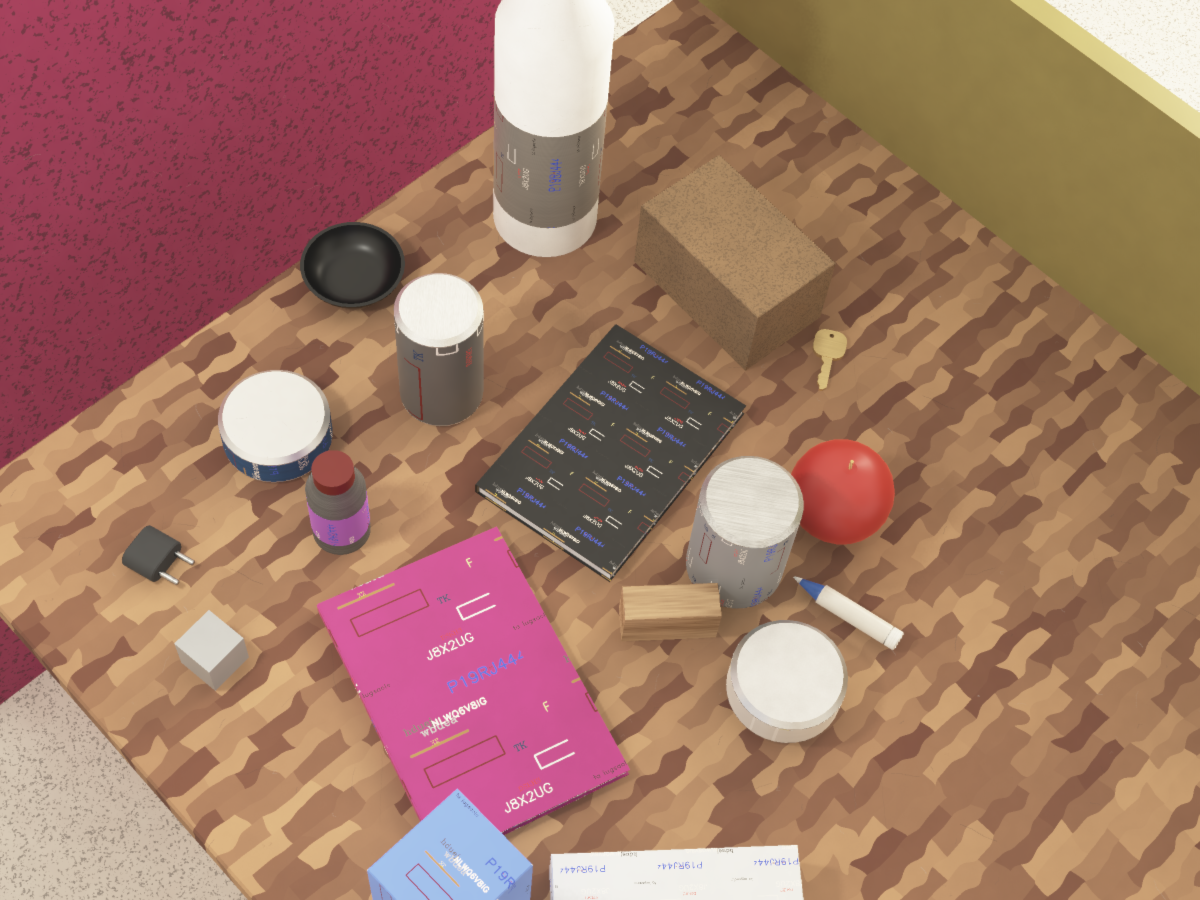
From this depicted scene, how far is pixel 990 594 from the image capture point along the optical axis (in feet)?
4.483

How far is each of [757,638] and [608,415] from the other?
225 mm

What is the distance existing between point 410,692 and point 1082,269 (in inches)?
25.73

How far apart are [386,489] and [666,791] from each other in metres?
0.319

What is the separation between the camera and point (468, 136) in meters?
2.002

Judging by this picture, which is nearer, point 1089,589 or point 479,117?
point 1089,589

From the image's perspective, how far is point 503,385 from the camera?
1.434m

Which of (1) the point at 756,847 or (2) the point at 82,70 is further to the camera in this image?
(2) the point at 82,70

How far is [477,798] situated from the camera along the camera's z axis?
1.253 metres

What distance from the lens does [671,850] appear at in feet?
3.990

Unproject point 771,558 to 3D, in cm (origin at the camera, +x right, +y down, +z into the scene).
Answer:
(12.2, 7.7, 127.8)

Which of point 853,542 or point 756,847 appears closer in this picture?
point 756,847

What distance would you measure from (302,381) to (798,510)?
1.311 ft

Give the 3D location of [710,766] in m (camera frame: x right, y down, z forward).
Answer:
(0.079, 0.227, 1.285)

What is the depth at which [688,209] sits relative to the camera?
1.435 m

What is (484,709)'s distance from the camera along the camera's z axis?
1.286m

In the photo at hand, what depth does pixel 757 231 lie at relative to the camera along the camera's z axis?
1428 mm
